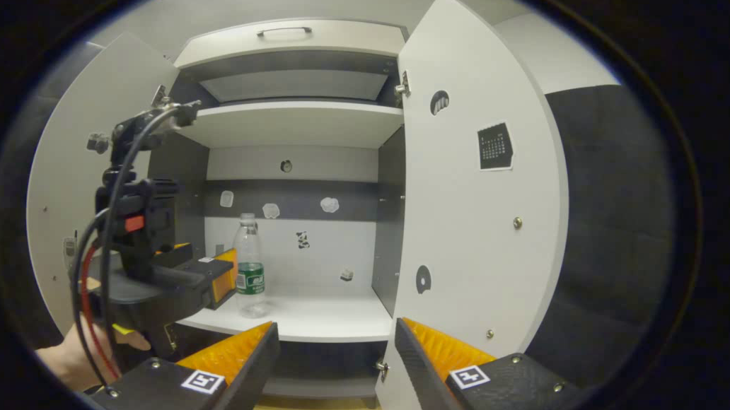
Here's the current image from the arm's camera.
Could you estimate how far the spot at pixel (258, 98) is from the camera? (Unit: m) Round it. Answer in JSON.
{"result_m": 0.58}
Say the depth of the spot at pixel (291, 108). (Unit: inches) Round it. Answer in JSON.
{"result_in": 14}
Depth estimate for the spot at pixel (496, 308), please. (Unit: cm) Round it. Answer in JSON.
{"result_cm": 14}
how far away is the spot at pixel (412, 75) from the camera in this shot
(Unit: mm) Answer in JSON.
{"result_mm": 325}
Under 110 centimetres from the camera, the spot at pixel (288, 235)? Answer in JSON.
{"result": true}
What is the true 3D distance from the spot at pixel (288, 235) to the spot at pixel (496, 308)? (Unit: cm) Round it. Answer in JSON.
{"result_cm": 54}
